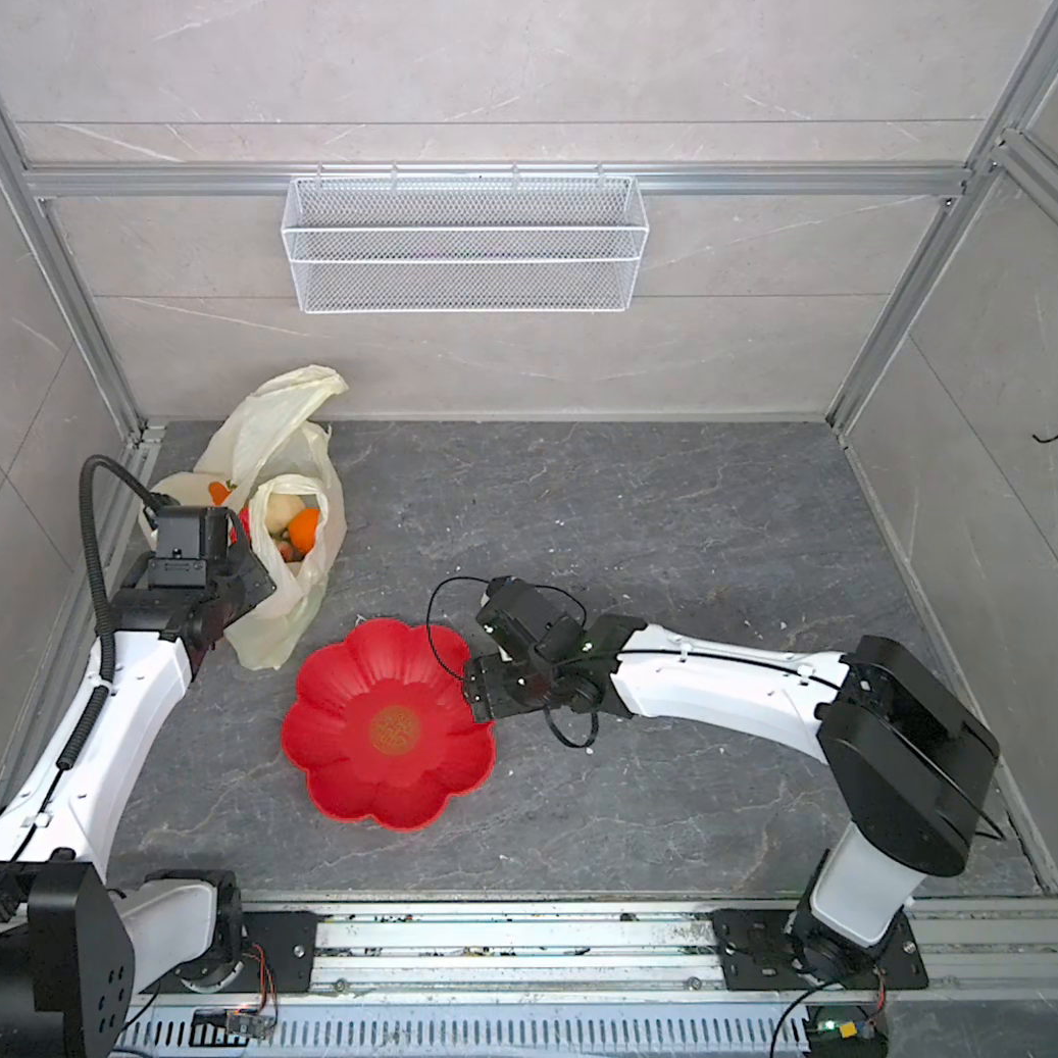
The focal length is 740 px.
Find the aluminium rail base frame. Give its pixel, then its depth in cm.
(624, 980), 74.3 cm
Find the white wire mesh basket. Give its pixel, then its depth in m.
(341, 252), 0.899 m
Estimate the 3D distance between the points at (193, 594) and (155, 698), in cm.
9.2
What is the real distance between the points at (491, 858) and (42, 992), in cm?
50.6
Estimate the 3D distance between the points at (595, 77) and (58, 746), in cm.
84.3
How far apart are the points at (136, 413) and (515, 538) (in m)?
0.67
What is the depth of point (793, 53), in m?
0.84
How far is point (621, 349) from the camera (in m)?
1.16
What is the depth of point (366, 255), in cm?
89.8
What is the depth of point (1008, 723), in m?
0.93
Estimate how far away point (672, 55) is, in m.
0.84
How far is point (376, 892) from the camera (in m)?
0.80
